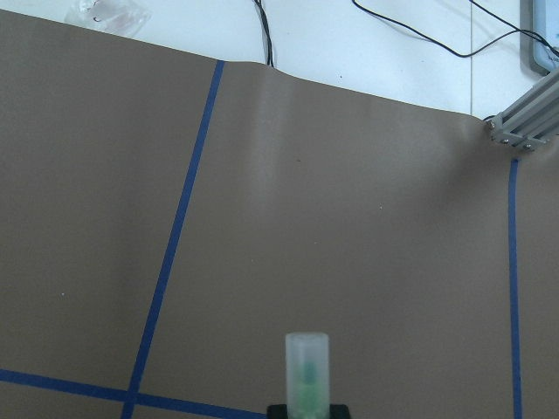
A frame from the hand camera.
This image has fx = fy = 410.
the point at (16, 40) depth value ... 49 centimetres.
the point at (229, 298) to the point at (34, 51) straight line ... 38 centimetres.
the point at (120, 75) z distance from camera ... 49 centimetres.
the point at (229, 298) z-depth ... 43 centimetres.
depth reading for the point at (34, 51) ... 49 centimetres.
